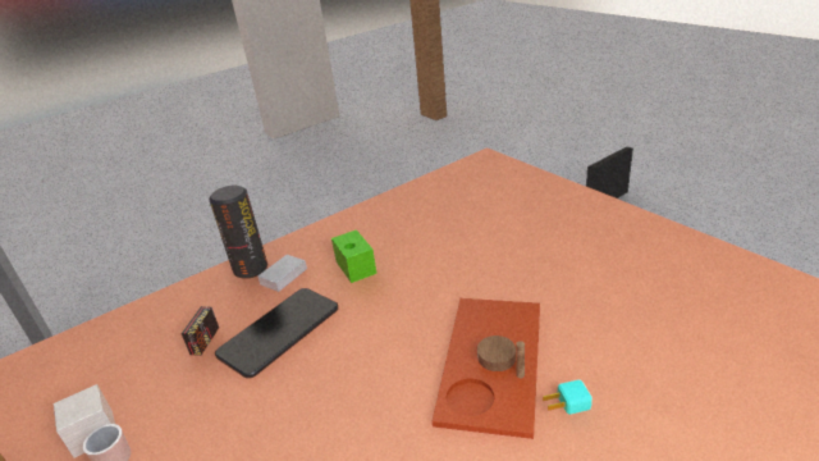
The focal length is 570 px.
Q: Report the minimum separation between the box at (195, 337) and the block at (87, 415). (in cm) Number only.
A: 10.4
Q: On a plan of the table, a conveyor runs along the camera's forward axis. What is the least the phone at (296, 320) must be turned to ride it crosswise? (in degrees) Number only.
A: 51
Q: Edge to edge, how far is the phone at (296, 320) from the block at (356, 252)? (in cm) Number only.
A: 4.7
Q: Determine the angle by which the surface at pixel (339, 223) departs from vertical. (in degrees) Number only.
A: 90
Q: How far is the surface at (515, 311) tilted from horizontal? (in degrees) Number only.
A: 0
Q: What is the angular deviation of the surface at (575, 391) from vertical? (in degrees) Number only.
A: 90
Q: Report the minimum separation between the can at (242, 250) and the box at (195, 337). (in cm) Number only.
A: 10.3
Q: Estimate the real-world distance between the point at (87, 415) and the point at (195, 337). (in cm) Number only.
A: 14.3
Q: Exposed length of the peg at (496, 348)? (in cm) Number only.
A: 1.3
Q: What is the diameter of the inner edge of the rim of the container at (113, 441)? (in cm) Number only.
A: 3.2
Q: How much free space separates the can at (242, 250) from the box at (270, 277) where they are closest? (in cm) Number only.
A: 1.6
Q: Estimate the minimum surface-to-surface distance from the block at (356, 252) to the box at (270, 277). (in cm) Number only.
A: 4.4
